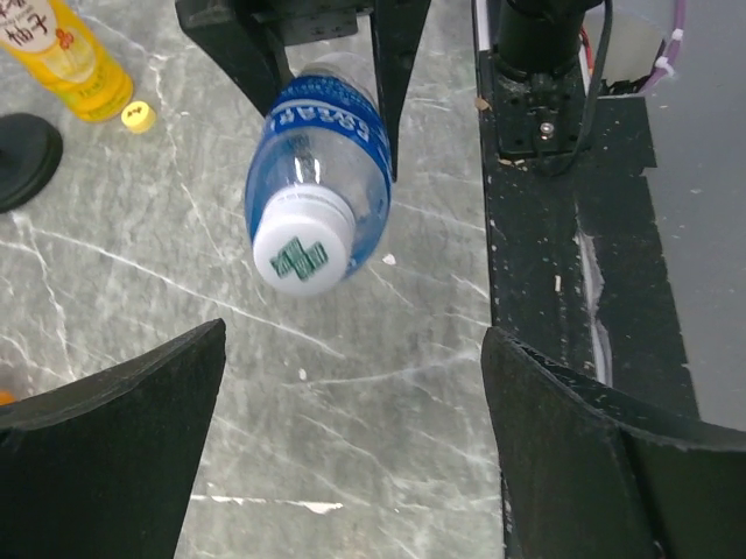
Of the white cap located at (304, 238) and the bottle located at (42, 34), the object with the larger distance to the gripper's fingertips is the bottle.
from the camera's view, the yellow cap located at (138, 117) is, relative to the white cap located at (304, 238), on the left.
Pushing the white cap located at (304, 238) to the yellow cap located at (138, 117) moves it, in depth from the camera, farther
